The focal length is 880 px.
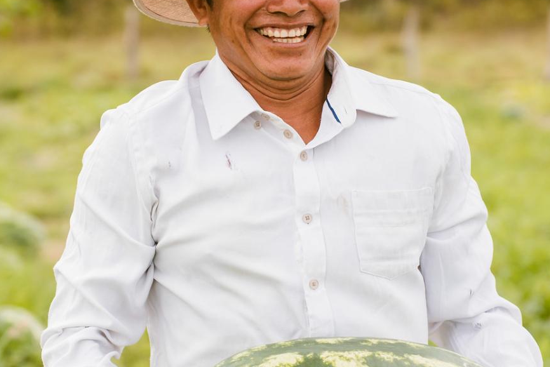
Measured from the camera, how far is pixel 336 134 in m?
1.89

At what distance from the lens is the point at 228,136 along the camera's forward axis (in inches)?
73.7

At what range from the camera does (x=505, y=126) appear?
11.0m

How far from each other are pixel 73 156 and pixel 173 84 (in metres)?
8.52

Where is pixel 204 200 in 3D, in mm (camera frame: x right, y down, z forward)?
(-145, 36, 1823)

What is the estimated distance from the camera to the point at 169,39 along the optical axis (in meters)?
22.7

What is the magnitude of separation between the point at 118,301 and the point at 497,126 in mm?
9637

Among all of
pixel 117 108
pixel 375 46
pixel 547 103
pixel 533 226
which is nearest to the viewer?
pixel 117 108

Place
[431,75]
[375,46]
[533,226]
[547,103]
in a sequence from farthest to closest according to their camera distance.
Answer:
[375,46], [431,75], [547,103], [533,226]

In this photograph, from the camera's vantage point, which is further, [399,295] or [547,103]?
[547,103]

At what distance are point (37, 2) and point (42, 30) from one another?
245 inches

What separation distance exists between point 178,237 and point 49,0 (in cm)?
2362

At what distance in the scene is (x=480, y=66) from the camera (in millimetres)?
18226

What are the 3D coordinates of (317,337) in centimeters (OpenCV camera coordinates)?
(9, 32, 181)

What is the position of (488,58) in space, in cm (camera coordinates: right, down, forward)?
(474, -278, 1972)

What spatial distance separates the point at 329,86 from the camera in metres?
2.01

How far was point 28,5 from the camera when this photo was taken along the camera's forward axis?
52.8 ft

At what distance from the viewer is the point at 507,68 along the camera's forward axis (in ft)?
59.1

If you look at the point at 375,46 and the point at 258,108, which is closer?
the point at 258,108

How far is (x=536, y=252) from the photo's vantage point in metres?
5.94

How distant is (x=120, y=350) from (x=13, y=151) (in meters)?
9.10

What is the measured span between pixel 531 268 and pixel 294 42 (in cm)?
429

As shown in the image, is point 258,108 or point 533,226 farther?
point 533,226
